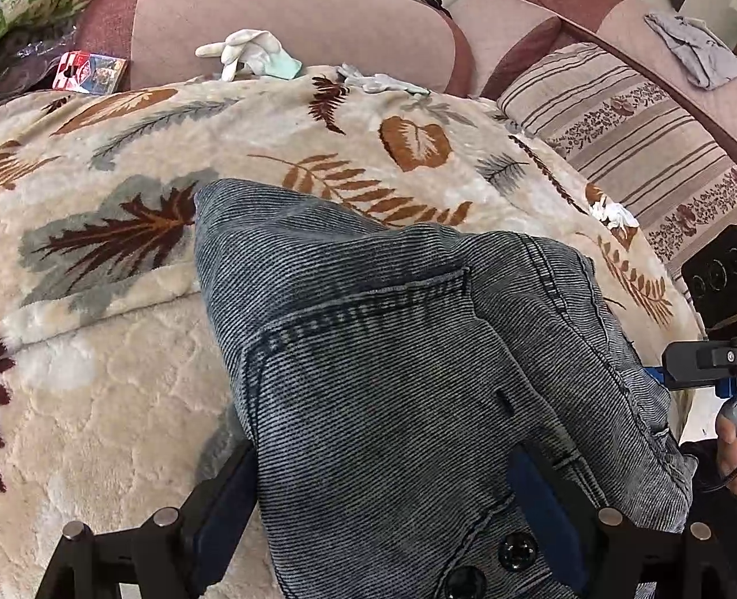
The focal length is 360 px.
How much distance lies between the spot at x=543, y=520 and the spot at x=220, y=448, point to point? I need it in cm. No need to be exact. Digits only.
11

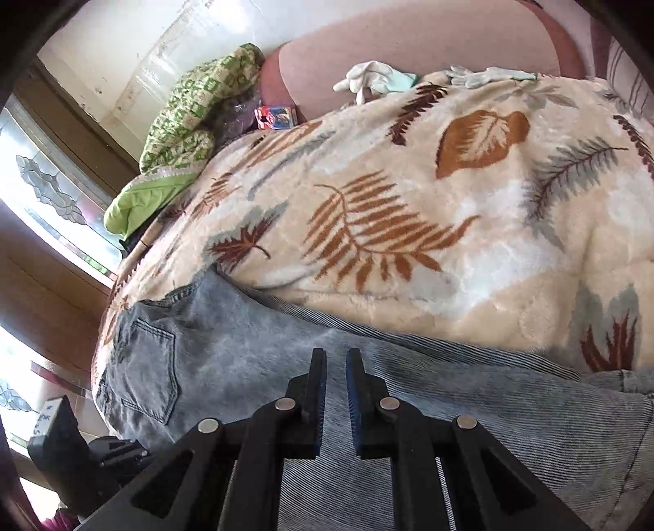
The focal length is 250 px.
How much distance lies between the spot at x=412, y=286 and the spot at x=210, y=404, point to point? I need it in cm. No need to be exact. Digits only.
18

